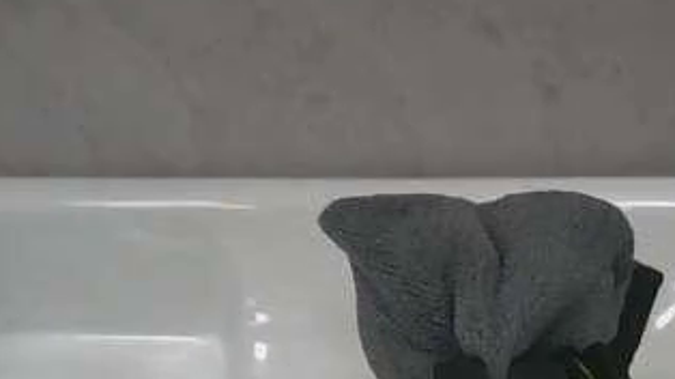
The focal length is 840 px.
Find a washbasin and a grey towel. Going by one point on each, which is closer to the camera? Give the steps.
Washbasin: at (67, 343), depth ~ 36.6 cm
Grey towel: at (512, 274), depth ~ 19.6 cm
Compare the depths: 19.6 < 36.6
Closer to the camera: grey towel
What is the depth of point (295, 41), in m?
0.345
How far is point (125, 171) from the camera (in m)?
0.371
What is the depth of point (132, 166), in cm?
37.0
